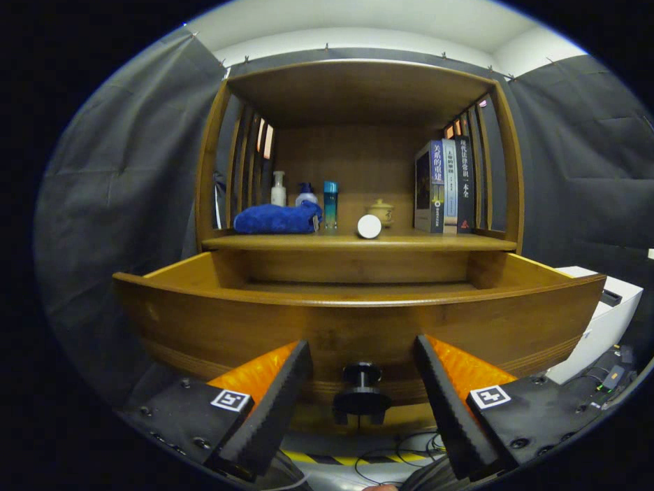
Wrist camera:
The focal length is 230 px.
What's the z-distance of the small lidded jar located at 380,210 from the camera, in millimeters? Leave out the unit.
588
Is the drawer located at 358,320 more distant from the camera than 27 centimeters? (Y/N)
N.
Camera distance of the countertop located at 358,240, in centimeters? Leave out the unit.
35.0
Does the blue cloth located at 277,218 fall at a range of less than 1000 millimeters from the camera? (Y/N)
Y.
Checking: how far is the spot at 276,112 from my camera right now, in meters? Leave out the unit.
0.555
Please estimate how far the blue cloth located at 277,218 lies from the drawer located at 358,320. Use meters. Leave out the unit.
0.371
